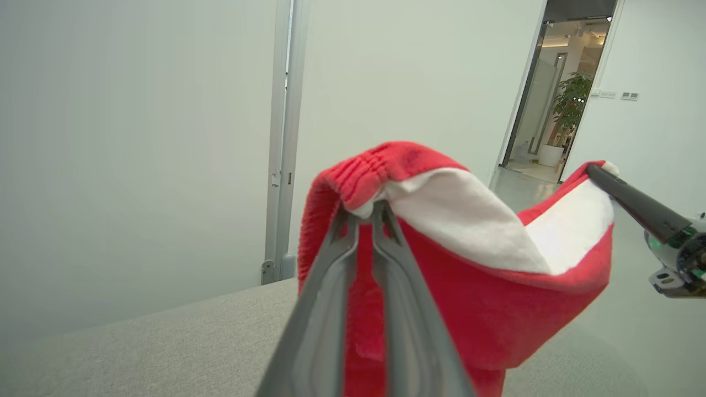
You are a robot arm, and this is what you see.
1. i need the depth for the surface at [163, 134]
54.9 centimeters.
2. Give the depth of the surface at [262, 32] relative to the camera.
58.4 centimeters.
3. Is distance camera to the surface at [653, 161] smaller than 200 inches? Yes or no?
Yes.
